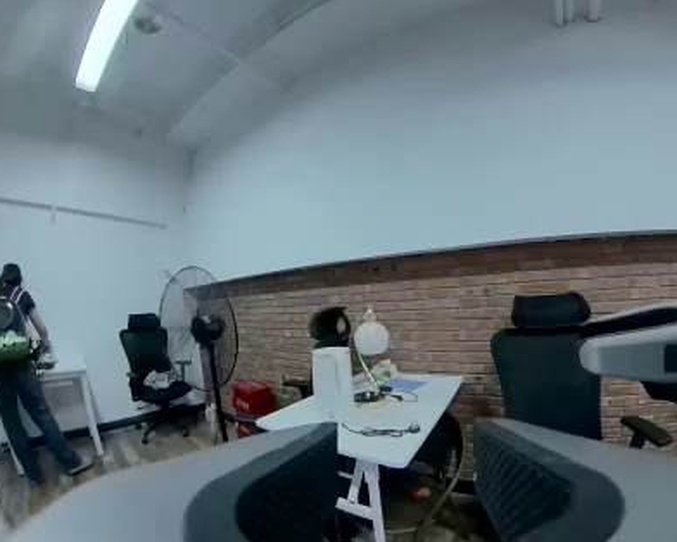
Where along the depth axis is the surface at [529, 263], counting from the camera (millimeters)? Roughly 1057 mm.
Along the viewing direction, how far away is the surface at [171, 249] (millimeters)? Roughly 2930 mm.
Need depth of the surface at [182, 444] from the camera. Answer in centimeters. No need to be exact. Roughly 192 cm.
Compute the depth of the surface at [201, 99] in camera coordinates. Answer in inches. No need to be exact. Roughly 92 in.
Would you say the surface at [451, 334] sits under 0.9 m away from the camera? Nope.
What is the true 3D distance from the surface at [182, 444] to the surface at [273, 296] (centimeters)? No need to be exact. Roughly 154 cm.
